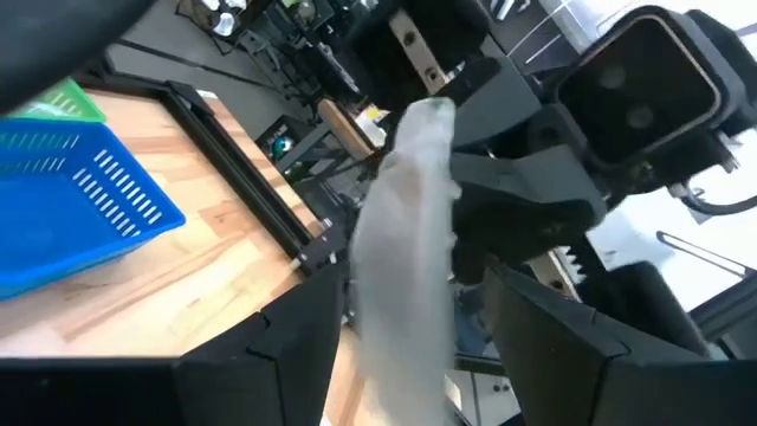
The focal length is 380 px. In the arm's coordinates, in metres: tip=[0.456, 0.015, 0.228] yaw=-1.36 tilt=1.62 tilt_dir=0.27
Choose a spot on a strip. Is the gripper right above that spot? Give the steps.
Strip: at (408, 253)
Spot straight below the gripper: below the image
Error right in the image ≈ -0.016 m
Error up in the image ≈ -0.022 m, after correcting for the viewing angle (in raw pixels, the point is above the landing spot)
Image right, in the arm's axes = (cos(yaw), sin(yaw)) = (cos(-1.36), sin(-1.36)) = (0.209, -0.978)
Image up, in the arm's axes = (-sin(yaw), cos(yaw)) = (0.978, 0.209)
Move = error right × image right + error up × image up = -0.016 × (0.209, -0.978) + (-0.022) × (0.978, 0.209) = (-0.025, 0.011) m
Target = tip + move = (0.456, 0.015) + (-0.025, 0.011) = (0.431, 0.026) m
Distance to move = √((-0.025)² + 0.011²) = 0.027 m
Lined up (within 0.02 m)? 0.027 ≥ 0.02, so no
